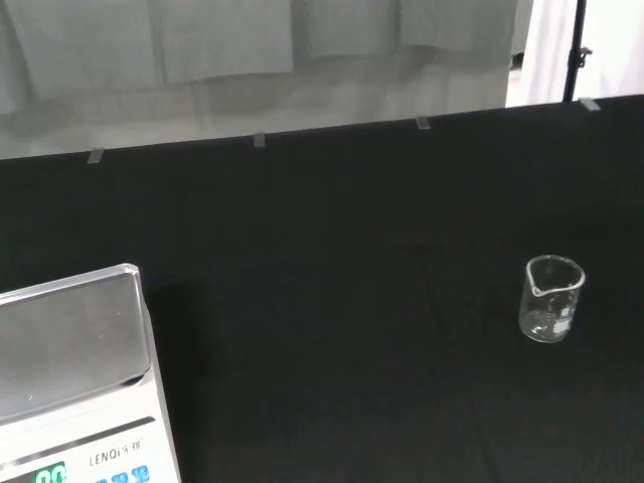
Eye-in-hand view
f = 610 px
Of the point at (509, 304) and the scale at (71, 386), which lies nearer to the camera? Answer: scale at (71, 386)
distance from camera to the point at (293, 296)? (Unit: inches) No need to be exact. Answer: 28
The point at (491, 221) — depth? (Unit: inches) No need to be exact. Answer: 31
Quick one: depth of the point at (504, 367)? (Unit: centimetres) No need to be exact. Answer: 61
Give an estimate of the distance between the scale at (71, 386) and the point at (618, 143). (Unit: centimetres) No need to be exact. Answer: 81
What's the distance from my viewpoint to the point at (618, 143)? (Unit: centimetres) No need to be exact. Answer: 93
